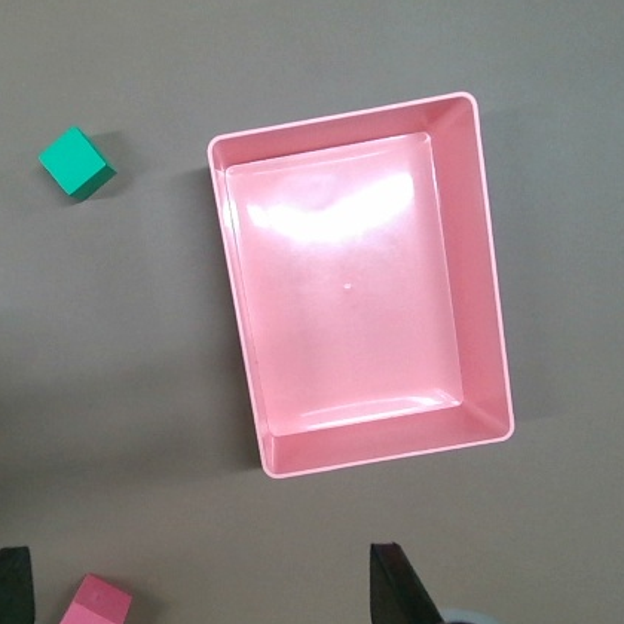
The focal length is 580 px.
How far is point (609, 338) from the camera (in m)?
0.622
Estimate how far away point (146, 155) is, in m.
0.606
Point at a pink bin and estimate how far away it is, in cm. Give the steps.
Location: (492, 283)
Endpoints: (339, 116), (397, 458)
Size in the image = √((397 - 339)² + (458 - 116)²) = 347 px
True size ≈ 32.5 cm
Depth = focal length · true size / size in the image = 580 · 32.5 / 347 = 54.3 cm
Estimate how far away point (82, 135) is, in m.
0.559
